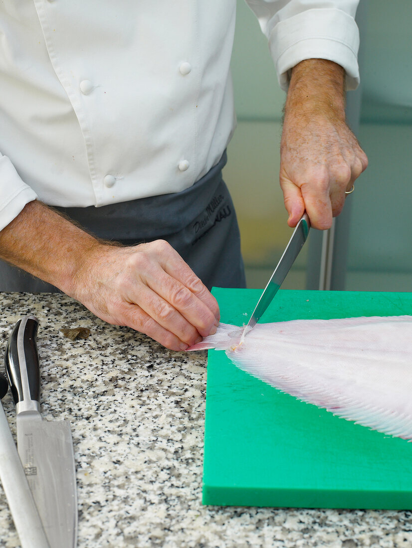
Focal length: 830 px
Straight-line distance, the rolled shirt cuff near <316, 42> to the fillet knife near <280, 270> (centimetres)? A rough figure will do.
37 centimetres

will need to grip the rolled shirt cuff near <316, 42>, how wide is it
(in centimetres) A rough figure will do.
12 centimetres

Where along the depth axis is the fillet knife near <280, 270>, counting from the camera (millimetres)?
924 millimetres

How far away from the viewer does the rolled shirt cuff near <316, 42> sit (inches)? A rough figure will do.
44 inches

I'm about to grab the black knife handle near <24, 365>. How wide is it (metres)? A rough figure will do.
0.03 metres

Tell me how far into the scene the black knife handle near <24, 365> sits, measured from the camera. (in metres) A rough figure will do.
0.81 metres

